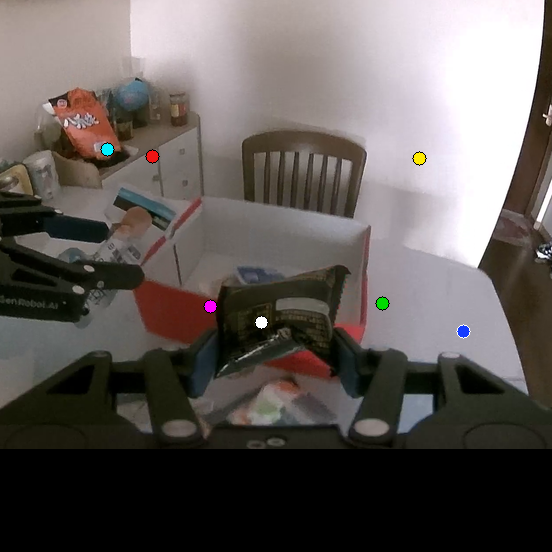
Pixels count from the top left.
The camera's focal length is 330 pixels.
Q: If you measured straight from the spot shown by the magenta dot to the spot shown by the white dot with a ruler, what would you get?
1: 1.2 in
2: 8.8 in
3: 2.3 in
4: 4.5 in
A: 2
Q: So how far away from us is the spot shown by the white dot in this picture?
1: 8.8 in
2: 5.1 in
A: 2
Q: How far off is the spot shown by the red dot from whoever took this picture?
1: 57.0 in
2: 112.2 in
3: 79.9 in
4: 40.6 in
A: 4
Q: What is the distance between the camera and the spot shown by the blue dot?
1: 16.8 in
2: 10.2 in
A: 1
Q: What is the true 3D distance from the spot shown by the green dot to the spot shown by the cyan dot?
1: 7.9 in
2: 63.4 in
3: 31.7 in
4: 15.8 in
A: 3
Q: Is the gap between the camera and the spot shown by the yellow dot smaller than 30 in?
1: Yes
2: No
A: 2
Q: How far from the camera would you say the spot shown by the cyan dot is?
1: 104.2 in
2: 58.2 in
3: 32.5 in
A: 3
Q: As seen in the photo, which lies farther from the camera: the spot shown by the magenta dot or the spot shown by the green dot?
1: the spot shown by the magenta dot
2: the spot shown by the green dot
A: 2
